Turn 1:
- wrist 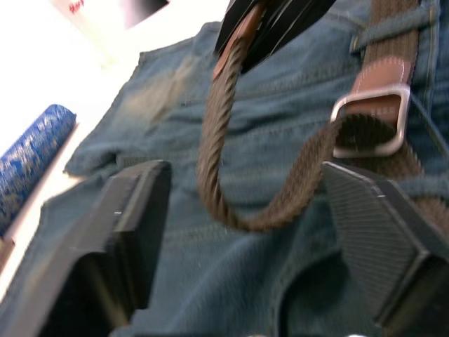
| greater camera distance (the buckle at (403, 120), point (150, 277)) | The buckle at (403, 120). |
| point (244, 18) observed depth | 116 mm. |
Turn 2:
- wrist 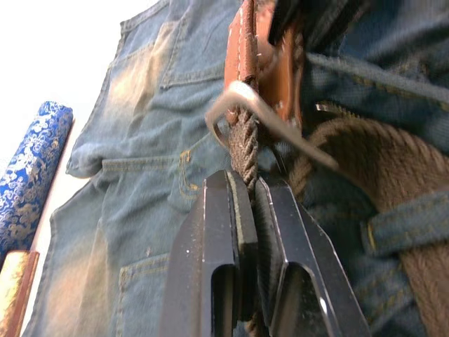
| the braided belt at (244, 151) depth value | 89 mm. |
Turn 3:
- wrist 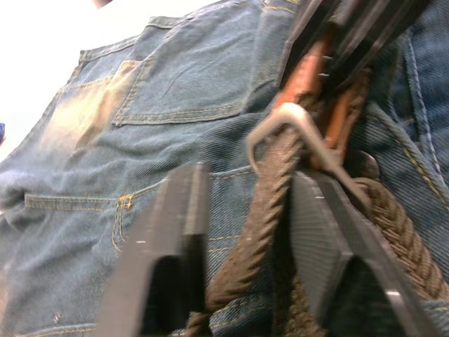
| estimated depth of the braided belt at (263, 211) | 82 mm. |
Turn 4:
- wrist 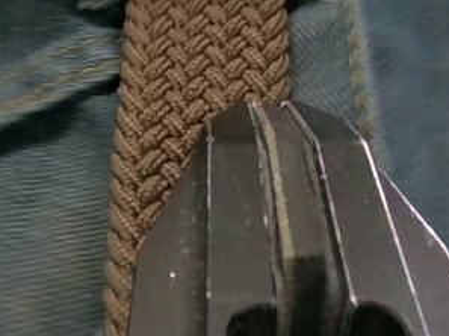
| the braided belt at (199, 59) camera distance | 95 mm. |
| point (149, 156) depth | 88 mm. |
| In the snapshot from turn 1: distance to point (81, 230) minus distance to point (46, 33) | -558 mm. |
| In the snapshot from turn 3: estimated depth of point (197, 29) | 291 mm. |
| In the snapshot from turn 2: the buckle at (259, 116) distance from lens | 87 mm. |
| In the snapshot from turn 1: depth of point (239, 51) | 112 mm. |
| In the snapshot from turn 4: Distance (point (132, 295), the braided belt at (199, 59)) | 46 mm. |
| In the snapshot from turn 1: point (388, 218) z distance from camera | 60 mm. |
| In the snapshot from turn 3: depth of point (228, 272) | 78 mm. |
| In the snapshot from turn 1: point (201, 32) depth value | 451 mm. |
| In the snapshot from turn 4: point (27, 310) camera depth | 84 mm. |
